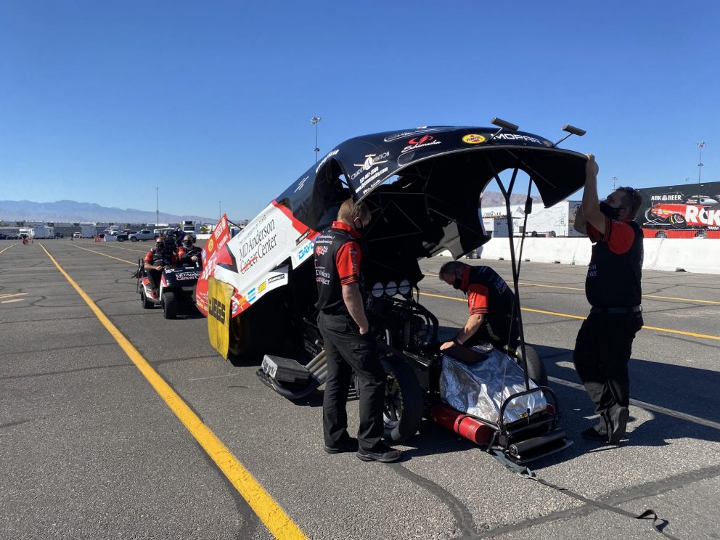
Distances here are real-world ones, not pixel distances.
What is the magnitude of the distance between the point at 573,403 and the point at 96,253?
37.4m

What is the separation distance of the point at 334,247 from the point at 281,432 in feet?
5.16

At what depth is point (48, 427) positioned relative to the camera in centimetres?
422

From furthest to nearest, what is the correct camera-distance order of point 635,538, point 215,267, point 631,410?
point 215,267, point 631,410, point 635,538

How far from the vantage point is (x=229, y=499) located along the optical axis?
3.07m

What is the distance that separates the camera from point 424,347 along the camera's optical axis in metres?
4.64

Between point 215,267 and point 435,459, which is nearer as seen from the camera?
point 435,459

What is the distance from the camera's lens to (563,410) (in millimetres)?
4543

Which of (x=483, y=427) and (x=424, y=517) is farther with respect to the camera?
(x=483, y=427)

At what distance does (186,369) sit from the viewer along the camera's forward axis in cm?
601

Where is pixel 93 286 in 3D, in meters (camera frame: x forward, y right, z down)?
(15.02, -7.47, 0.46)

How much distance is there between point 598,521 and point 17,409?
4.59m

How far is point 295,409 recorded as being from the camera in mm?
4648

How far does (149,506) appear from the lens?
299 cm

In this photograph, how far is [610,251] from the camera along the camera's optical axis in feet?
12.4

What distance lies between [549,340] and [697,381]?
81.4 inches

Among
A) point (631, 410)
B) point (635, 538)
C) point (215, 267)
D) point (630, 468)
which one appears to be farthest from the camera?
point (215, 267)

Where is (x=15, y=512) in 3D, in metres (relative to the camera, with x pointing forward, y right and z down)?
(2.94, -1.88, 1.33)

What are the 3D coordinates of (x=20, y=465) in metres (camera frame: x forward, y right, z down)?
(3.53, -2.23, 1.29)

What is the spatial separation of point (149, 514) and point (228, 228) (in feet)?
13.8

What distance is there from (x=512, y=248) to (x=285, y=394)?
7.60 ft

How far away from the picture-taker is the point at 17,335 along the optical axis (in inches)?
311

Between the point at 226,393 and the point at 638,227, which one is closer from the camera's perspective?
the point at 638,227
